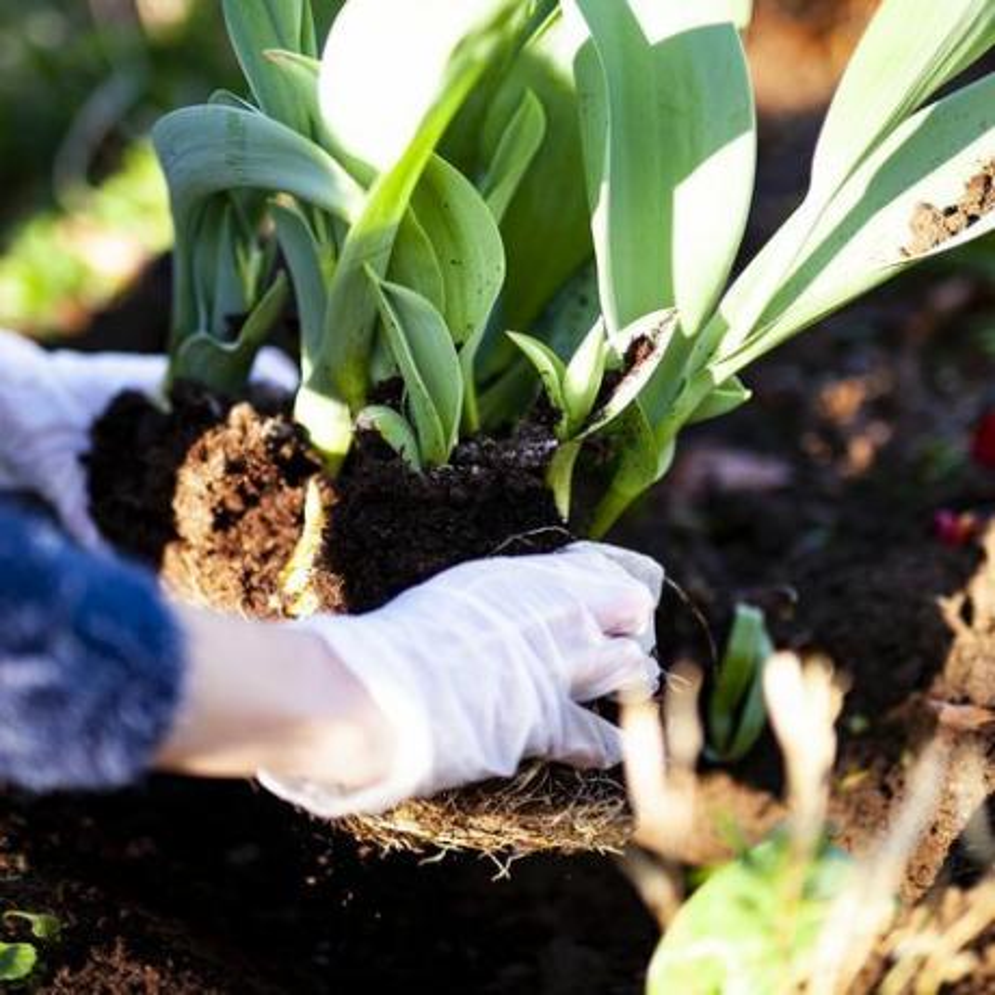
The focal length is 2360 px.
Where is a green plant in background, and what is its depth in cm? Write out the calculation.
Position in the image: (740, 688)
Opposite edges: (727, 762), (753, 608)
Apparent size = √((753 − 727)² + (762 − 608)²) = 156 px
True size ≈ 7.1 cm
Distance = focal length × true size ÷ apparent size = 2360 × 7.1 ÷ 156 = 107.4 cm
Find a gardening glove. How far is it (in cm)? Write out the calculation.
Position in the image: (494, 669)
Opposite edges: (260, 777), (658, 591)
Apparent size = √((658 − 260)² + (777 − 591)²) = 439 px
True size ≈ 15.7 cm
Distance = focal length × true size ÷ apparent size = 2360 × 15.7 ÷ 439 = 84.4 cm
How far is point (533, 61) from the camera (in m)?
0.955
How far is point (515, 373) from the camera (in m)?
1.005
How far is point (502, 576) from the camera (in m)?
0.872
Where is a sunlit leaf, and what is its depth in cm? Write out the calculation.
Position in the image: (422, 366)
Opposite edges: (373, 271), (448, 457)
Apparent size = √((448 − 373)² + (457 − 271)²) = 201 px
True size ≈ 7.9 cm
Distance = focal length × true size ÷ apparent size = 2360 × 7.9 ÷ 201 = 92.8 cm
